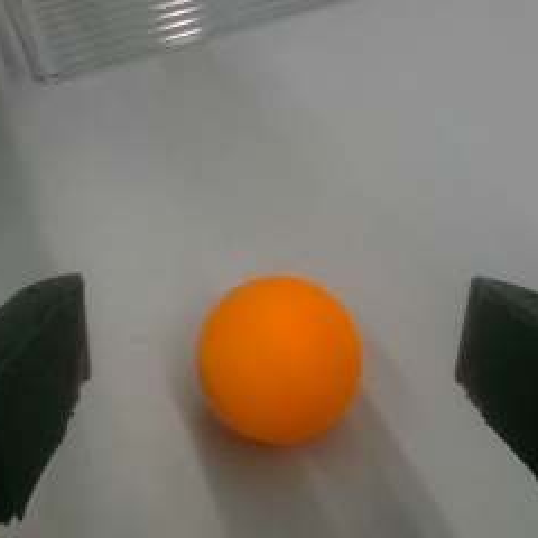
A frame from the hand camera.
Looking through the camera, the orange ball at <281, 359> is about 0.11 meters away.
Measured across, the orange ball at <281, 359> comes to 0.04 meters.
